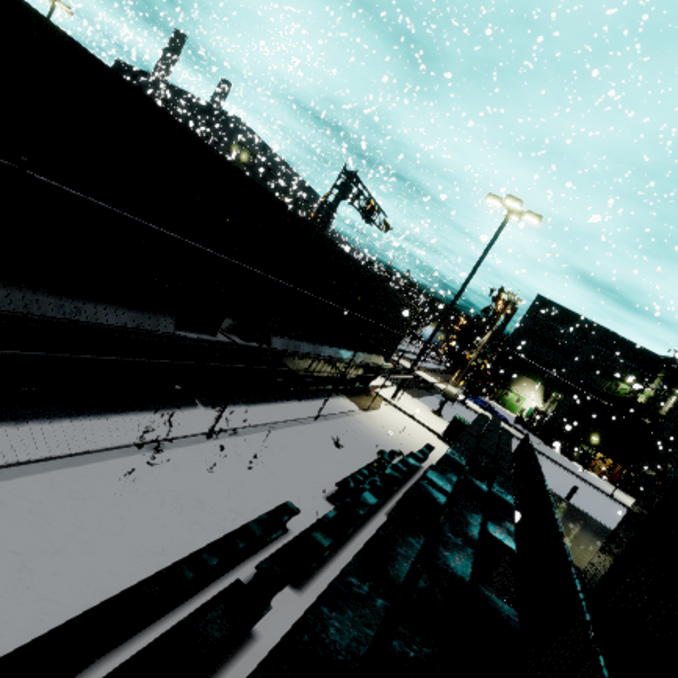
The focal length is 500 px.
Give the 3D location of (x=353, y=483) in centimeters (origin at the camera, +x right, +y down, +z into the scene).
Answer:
(22, 283, 972)

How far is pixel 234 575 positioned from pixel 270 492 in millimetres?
2492

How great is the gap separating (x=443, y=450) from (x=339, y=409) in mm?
5984

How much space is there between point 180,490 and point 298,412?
643 centimetres

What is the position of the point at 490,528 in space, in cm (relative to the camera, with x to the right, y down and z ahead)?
(125, 160, 430)

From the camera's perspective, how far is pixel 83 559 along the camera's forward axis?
4667mm

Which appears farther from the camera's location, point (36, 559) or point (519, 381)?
point (519, 381)

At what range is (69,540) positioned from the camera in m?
4.77

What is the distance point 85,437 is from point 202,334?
301cm

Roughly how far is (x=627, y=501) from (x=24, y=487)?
4466 centimetres

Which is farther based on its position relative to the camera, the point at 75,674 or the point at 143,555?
the point at 143,555

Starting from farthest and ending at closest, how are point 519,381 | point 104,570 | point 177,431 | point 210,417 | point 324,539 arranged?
1. point 519,381
2. point 210,417
3. point 177,431
4. point 324,539
5. point 104,570

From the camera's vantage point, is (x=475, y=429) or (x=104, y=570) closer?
(x=104, y=570)

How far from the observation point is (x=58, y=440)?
5.96 m

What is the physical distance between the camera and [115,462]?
6440mm

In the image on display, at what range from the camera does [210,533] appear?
20.5 feet

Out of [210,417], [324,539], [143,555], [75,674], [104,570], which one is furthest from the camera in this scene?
[210,417]

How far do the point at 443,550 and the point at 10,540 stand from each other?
391 cm

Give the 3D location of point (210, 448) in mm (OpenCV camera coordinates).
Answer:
(-2261, 1927, 8469)

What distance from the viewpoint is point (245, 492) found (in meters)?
7.76

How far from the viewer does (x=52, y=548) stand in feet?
14.9

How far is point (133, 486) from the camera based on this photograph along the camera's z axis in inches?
245

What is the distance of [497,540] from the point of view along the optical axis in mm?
4137
